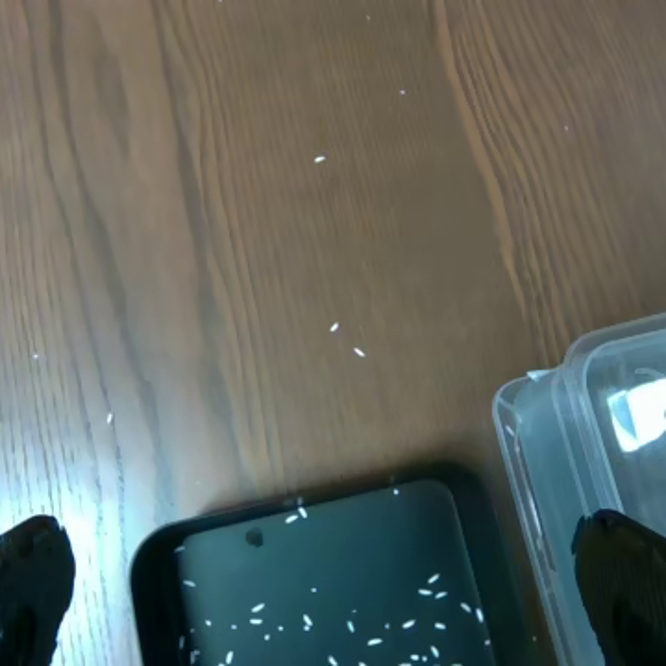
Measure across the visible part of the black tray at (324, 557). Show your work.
Physical size ≈ 20.7 cm
Edges: (132, 565), (507, 565)
Size in pixels = 507 - 132 = 375 px
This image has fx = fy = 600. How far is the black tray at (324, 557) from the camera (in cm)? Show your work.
Distance from the camera = focal length × physical size / size in pixels = 600 × 20.7 / 375 = 33.1 cm
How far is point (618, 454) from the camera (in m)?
0.352
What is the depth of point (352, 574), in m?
0.330
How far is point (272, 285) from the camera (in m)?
0.364
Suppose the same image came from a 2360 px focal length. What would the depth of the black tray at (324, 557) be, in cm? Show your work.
Distance from the camera = focal length × physical size / size in pixels = 2360 × 20.7 / 375 = 130.3 cm
